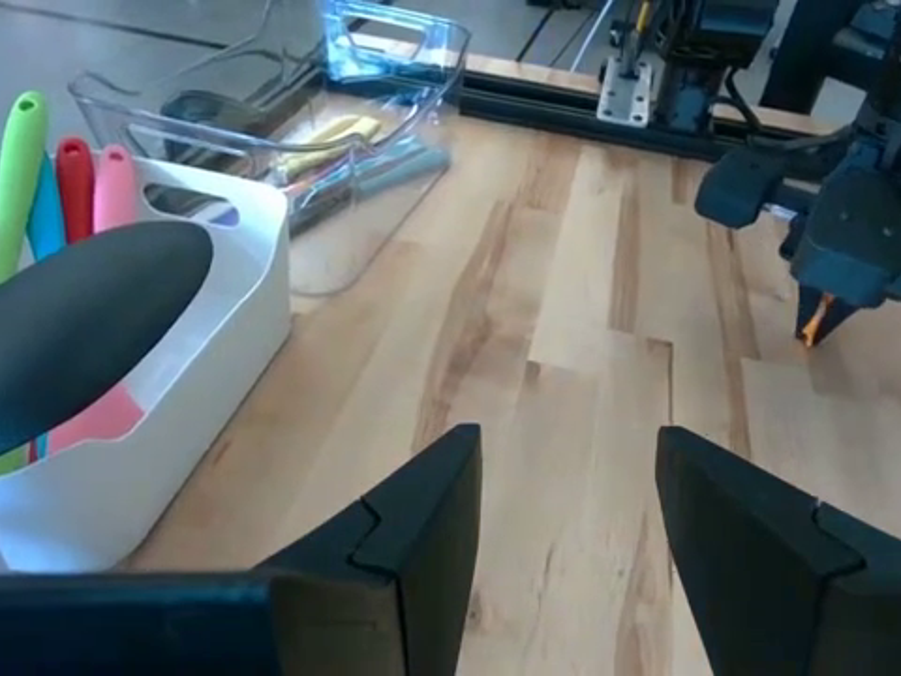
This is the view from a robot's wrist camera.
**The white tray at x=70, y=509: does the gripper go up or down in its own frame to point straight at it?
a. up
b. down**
b

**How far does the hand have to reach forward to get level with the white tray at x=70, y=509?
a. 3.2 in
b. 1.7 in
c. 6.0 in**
a

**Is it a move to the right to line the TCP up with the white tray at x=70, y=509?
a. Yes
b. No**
b

